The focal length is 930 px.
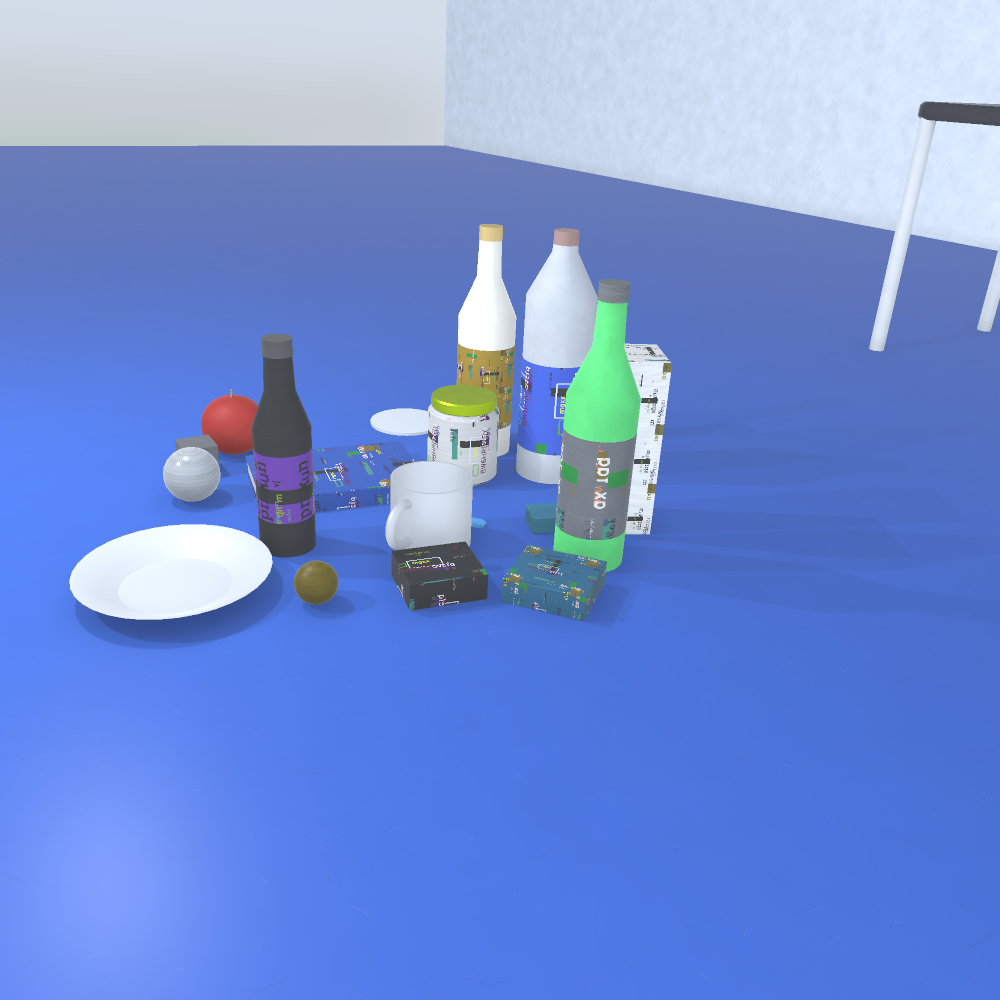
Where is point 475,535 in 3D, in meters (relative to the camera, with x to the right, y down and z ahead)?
(-0.028, 0.040, 1.054)

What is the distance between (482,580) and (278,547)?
0.229m

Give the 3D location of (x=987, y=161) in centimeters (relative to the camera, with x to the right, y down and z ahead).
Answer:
(160.7, -111.6, 305.5)

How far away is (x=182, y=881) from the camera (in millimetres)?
598

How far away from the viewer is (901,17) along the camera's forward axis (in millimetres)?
3203

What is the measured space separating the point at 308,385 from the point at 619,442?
728 millimetres

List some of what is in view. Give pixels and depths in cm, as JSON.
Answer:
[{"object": "box", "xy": [554, 582], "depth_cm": 91.2}, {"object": "mug", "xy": [429, 510], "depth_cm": 97.2}]

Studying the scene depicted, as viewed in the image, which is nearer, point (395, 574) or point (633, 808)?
point (633, 808)

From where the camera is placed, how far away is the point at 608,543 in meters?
0.977

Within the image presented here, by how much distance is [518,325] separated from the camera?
190.9cm

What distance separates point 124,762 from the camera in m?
0.695

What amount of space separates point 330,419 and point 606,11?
3.823 meters

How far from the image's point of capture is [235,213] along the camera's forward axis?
3.035 metres

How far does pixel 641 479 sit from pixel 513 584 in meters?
0.224

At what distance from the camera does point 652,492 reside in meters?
1.053

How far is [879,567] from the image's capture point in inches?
40.57

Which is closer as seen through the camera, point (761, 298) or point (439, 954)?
point (439, 954)

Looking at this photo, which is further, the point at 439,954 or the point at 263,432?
the point at 263,432
